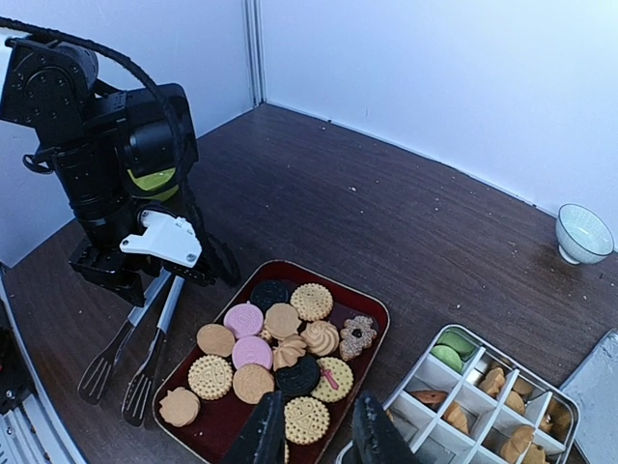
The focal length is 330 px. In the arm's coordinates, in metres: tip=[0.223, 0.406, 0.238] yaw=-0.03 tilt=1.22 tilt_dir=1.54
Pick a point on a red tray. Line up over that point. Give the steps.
Red tray: at (209, 437)
Going straight down, the gripper lands: below the image
Gap right in the image ≈ -0.108 m
Gap up in the image ≈ 0.024 m
Image right, in the arm's axes = (cos(yaw), sin(yaw)) = (cos(-0.03), sin(-0.03)) = (1.000, -0.030)
Image up, in the arm's axes = (-sin(yaw), cos(yaw)) = (0.030, 1.000)
Move = gap right × image right + gap up × image up = -0.108 × (1.000, -0.030) + 0.024 × (0.030, 1.000) = (-0.107, 0.027) m
Goal = tip + move = (0.223, 0.406) + (-0.107, 0.027) = (0.116, 0.433) m
Length of the move = √((-0.107)² + 0.027²) = 0.110 m
Lined up before moving (within 0.02 m)? 0.110 ≥ 0.02, so no
